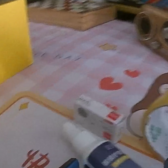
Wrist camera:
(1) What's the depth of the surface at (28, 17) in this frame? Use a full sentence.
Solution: In this image, the depth of the surface at (28, 17) is roughly 54.1 centimeters.
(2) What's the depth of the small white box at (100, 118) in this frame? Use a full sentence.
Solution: In this image, the depth of the small white box at (100, 118) is roughly 17.4 centimeters.
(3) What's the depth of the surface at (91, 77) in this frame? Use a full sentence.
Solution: In this image, the depth of the surface at (91, 77) is roughly 27.8 centimeters.
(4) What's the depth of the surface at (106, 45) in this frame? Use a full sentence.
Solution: In this image, the depth of the surface at (106, 45) is roughly 37.0 centimeters.
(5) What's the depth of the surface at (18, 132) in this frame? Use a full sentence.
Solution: In this image, the depth of the surface at (18, 132) is roughly 19.9 centimeters.
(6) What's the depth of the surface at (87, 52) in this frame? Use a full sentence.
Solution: In this image, the depth of the surface at (87, 52) is roughly 34.9 centimeters.
